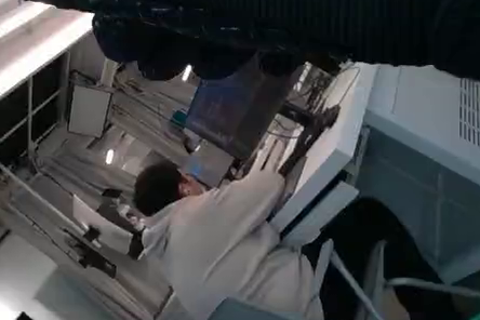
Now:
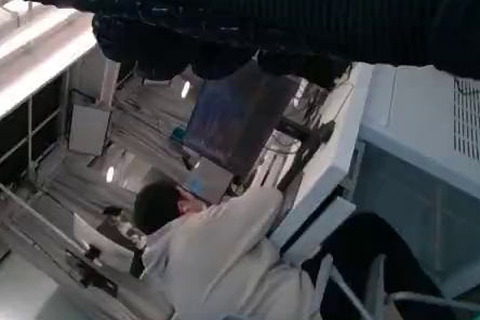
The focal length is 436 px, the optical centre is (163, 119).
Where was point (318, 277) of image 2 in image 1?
[318, 261]
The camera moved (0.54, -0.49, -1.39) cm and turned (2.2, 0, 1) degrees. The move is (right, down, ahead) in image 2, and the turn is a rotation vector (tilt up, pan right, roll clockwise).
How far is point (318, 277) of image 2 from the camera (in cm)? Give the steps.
Same point in image 1: (318, 261)
Lens distortion: small
Without the rotation = (318, 261) rotated by (-2.2, 0, -1) degrees = (323, 277)
Parallax in x = 323 - 318 = 5 px, too small to triangulate
Depth by eye ~ 110.3 cm
